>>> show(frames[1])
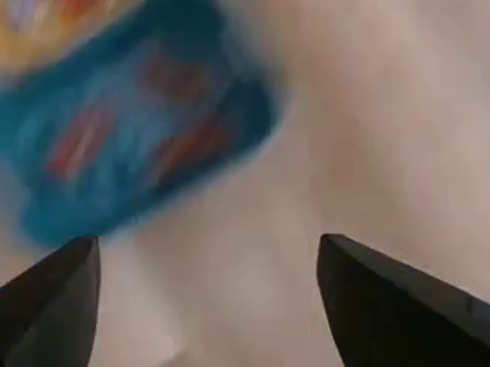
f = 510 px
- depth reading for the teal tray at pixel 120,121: 30 centimetres
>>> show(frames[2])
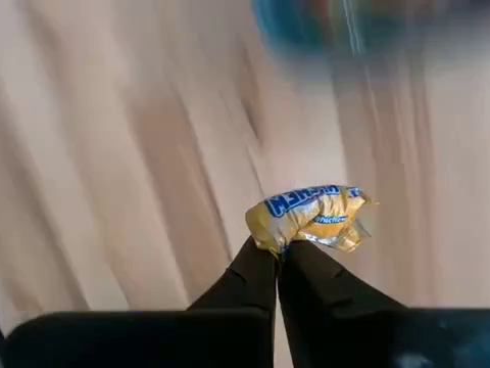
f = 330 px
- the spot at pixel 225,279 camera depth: 7 centimetres
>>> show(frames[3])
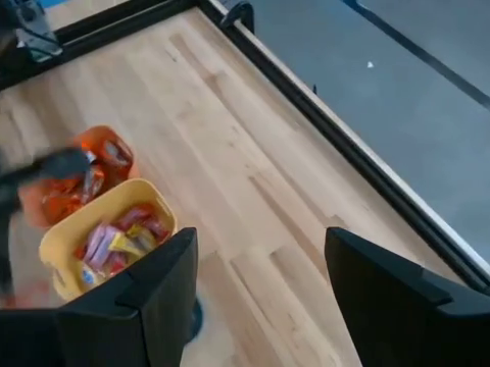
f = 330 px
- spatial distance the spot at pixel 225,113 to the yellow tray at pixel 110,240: 27 centimetres
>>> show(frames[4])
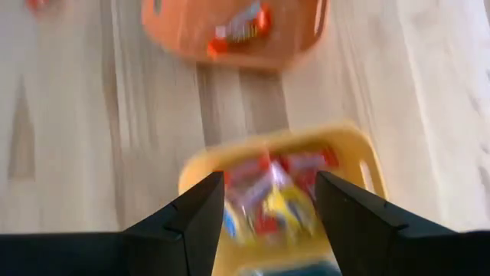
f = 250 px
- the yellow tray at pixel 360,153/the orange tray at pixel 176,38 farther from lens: the orange tray
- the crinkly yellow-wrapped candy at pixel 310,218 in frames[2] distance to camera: 10 centimetres
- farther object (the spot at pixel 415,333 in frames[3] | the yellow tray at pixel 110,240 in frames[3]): the yellow tray at pixel 110,240 in frames[3]
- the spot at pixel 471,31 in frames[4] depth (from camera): 26 centimetres
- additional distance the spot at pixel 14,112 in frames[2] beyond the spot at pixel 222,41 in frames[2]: 3 centimetres
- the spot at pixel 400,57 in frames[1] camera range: 32 centimetres
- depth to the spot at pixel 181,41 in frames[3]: 65 centimetres
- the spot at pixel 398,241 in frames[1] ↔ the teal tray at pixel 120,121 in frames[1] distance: 18 centimetres
